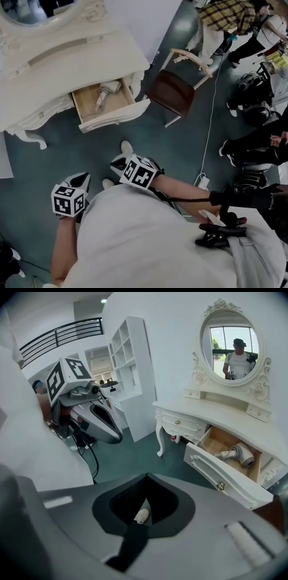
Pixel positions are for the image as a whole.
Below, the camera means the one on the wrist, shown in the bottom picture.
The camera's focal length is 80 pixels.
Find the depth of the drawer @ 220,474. 225mm.
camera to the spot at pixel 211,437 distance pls 457mm.
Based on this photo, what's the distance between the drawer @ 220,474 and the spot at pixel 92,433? 402mm.
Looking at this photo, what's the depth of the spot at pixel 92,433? 140mm.
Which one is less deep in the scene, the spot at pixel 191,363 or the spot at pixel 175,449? The spot at pixel 191,363.
